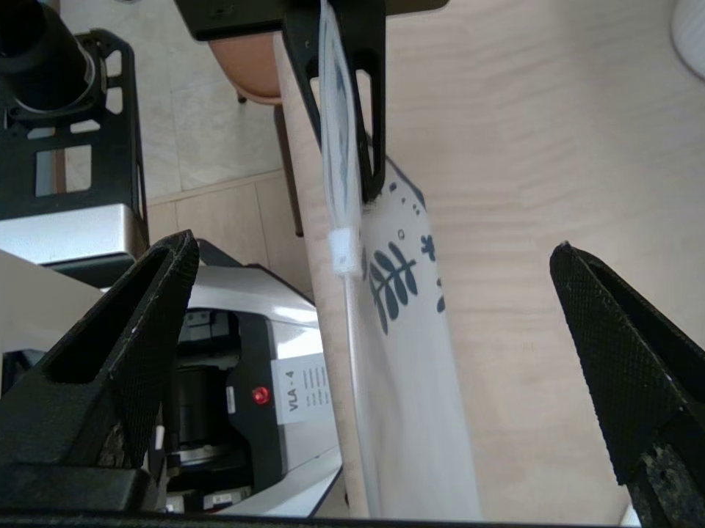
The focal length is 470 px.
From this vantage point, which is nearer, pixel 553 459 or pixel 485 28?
pixel 553 459

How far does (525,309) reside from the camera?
0.869 ft

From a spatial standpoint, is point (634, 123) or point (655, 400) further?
point (634, 123)

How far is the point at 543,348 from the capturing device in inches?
10.11

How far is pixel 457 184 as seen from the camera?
29.4 cm

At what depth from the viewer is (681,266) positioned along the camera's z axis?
268 millimetres

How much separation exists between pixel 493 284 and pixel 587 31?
194mm

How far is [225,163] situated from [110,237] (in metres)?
0.88

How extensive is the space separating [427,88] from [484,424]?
0.703ft

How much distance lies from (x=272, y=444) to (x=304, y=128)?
60.5cm

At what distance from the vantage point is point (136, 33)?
152.5 centimetres

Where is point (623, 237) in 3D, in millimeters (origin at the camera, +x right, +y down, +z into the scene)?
(156, -15, 276)

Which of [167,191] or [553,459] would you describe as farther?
[167,191]

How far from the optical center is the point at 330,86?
15.7cm

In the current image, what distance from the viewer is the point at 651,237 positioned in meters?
0.28

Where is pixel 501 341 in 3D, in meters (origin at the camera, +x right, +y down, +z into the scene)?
(0.081, 0.042, 0.260)

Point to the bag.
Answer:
(407,367)

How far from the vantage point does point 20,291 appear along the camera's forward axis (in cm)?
28.1
